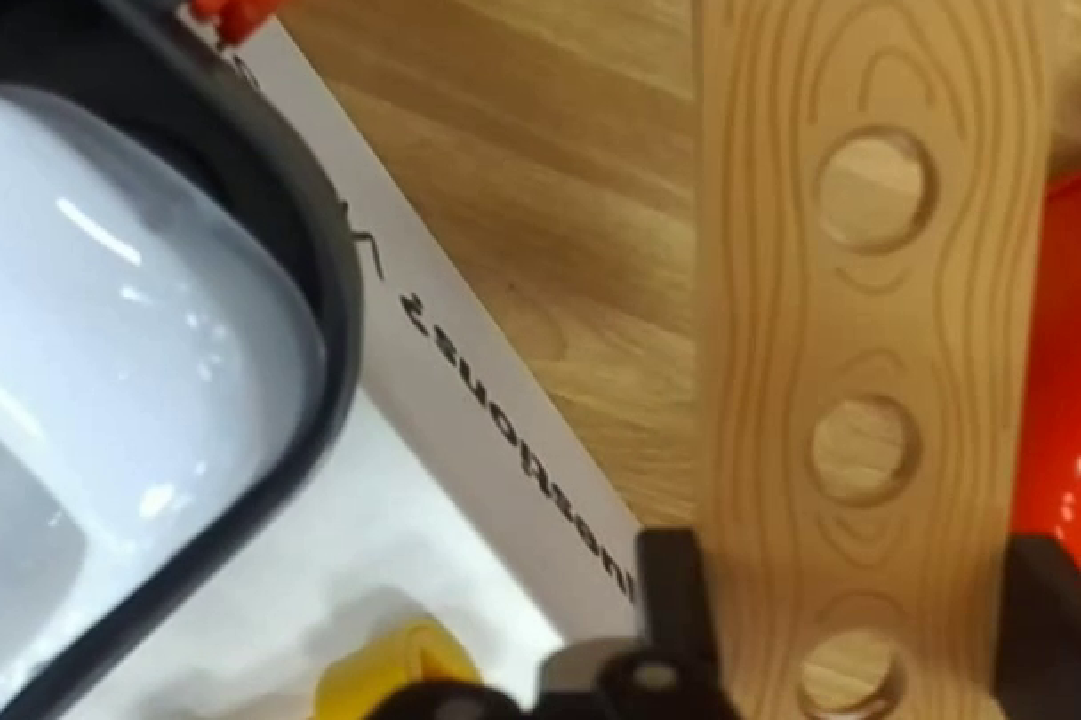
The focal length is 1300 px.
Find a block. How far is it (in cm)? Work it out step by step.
Position in the image: (877, 294)
Opposite edges: (701, 413), (1019, 413)
Span in pixels = 1019 - 701 = 318 px
Real span ~ 3.9 cm
Depth = focal length * real span / span in pixels = 1300 * 3.9 / 318 = 15.9 cm
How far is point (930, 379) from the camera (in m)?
0.16
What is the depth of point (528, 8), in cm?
29.3
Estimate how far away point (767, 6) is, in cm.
13.9
